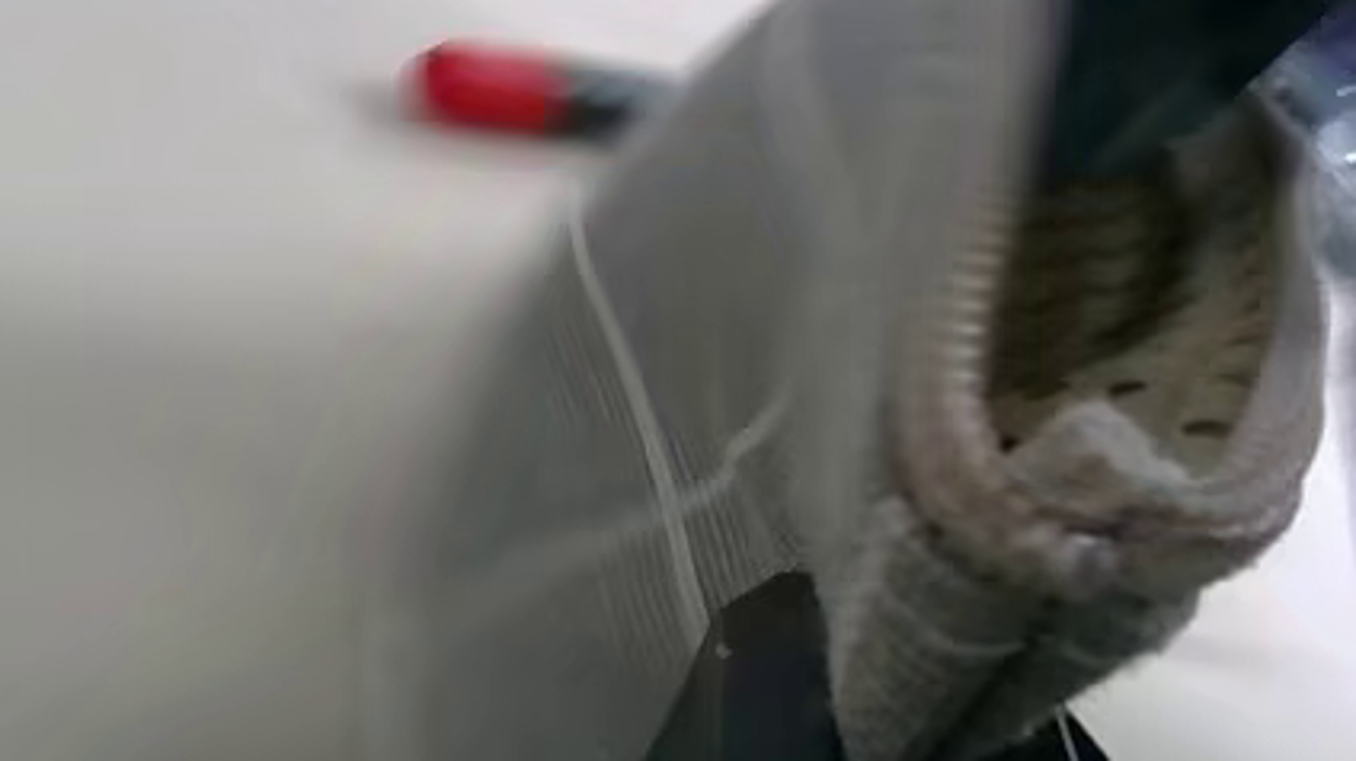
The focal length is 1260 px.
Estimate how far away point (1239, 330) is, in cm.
8.3
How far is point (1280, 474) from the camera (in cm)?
6.6
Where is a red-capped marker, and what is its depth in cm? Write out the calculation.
Pixel: (519, 87)
Opposite edges: (528, 137), (538, 51)
Size in pixels = √((538 − 528)² + (137 − 51)²) = 87 px
Real size ≈ 1.9 cm
Distance from the camera = focal length × real size / size in pixels = 1260 × 1.9 / 87 = 27.5 cm
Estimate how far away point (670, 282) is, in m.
0.13
